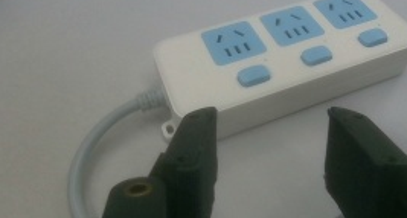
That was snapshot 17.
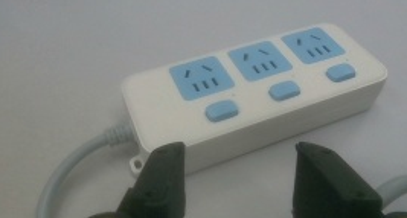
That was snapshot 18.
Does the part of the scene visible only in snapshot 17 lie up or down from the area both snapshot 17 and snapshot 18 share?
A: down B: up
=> A: down
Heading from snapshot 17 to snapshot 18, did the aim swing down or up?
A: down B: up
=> B: up
